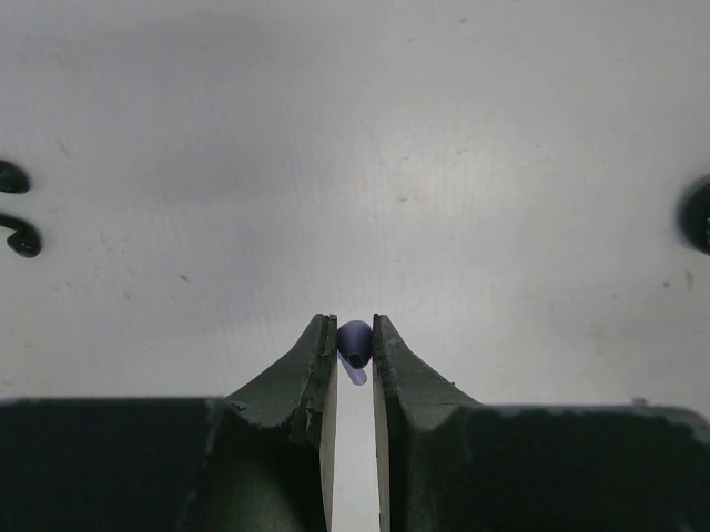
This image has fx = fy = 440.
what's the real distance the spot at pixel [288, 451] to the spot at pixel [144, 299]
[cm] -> 23.4
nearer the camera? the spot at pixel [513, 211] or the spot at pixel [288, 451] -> spot at pixel [288, 451]
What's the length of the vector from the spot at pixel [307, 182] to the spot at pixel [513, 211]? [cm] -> 12.2
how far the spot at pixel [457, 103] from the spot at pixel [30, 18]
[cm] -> 21.7
